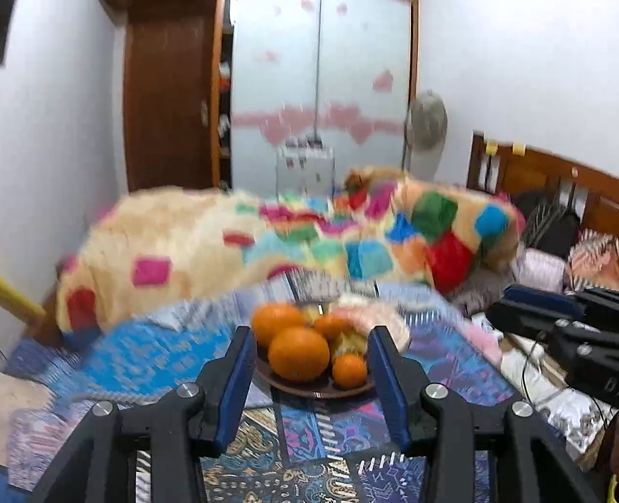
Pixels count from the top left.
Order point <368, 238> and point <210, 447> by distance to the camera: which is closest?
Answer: point <210, 447>
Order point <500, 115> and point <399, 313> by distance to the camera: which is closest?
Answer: point <399, 313>
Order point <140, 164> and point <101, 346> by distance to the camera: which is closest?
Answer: point <101, 346>
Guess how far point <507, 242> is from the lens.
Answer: 72.3 cm
